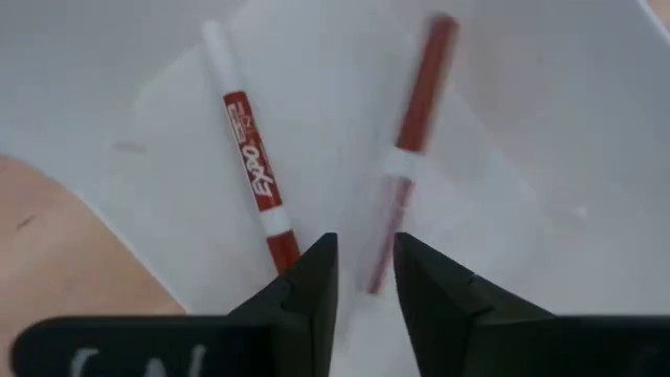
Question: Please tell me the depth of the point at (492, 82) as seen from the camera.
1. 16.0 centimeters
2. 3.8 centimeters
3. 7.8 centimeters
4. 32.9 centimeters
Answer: 1.

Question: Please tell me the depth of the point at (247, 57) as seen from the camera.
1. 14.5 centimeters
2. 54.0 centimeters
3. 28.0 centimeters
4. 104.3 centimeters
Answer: 1.

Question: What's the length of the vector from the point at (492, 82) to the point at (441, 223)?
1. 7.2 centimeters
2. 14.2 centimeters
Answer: 1.

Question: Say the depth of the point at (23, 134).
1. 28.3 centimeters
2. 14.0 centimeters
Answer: 2.

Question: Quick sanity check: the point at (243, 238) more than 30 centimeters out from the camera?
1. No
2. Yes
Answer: 1.

